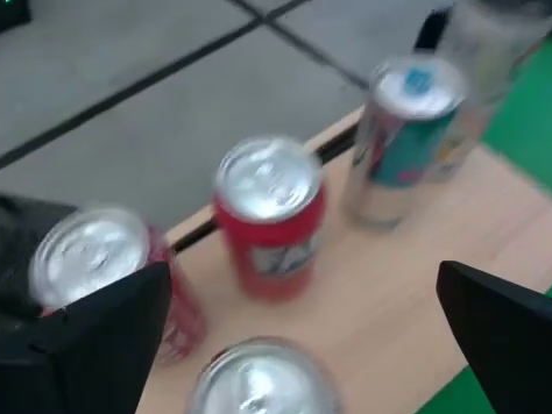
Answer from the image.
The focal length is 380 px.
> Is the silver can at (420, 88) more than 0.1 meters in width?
No
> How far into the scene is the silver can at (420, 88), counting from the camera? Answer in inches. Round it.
8 inches
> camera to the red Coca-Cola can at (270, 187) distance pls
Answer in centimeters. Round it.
19 centimeters
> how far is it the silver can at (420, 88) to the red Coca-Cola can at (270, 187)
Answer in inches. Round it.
4 inches
